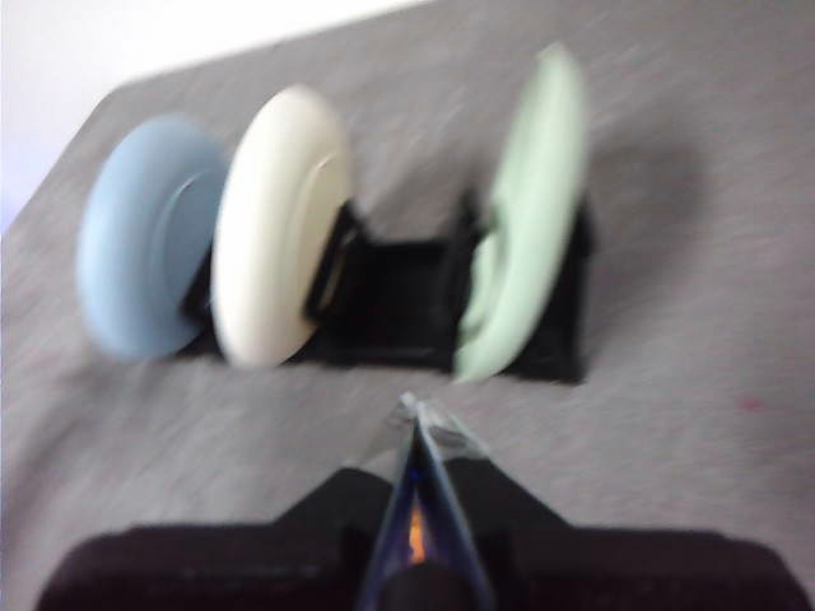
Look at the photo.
**Give me the side offset to the blue plate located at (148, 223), measured from the fingertips. Roughly is fine.**
left: 19 centimetres

**Robot self-check: advance 51 centimetres in gripper direction; still short of the blue plate? Yes or no?**
no

